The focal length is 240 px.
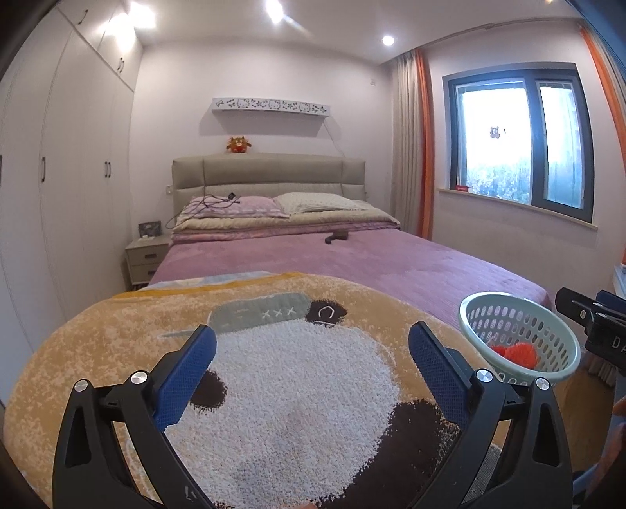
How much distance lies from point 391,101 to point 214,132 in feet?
6.831

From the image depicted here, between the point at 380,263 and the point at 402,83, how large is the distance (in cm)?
232.3

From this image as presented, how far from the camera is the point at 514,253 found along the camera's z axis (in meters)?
1.381

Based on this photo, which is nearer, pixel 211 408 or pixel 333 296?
pixel 211 408

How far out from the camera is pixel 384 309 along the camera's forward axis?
30.7 cm

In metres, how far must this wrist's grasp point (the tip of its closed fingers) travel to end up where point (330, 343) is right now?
0.132

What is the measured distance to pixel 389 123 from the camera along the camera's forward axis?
2454mm

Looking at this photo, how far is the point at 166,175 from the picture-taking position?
181.8 cm

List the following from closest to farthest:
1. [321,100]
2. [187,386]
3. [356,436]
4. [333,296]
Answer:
1. [187,386]
2. [356,436]
3. [333,296]
4. [321,100]

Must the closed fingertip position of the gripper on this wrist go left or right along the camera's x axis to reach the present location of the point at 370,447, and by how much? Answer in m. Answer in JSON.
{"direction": "right", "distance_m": 0.041}

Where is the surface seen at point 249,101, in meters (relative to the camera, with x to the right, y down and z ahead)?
(-0.594, -1.445, 1.819)

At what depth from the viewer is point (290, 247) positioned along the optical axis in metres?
1.309

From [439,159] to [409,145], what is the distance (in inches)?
14.05

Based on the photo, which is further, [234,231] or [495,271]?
[234,231]

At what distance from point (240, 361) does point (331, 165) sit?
227.1cm

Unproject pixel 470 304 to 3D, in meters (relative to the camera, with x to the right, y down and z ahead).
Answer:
(0.289, 0.083, 0.369)

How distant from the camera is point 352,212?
5.956 feet

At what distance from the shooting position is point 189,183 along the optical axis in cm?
177.6

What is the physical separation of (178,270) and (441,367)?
1062 millimetres

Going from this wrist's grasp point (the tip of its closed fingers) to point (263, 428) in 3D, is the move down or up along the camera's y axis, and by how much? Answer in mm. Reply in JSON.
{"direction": "down", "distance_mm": 95}

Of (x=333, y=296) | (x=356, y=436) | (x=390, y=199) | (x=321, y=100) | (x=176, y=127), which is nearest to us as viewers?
(x=356, y=436)

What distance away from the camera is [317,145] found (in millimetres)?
2273

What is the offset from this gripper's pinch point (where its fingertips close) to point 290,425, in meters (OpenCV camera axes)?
(-0.018, 0.094, 0.022)

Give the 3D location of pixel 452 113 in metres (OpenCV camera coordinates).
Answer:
(1.383, -1.452, 1.788)

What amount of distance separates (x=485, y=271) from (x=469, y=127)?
1594 millimetres

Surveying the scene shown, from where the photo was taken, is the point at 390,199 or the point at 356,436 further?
the point at 390,199

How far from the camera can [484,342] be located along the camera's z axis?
40.2 centimetres
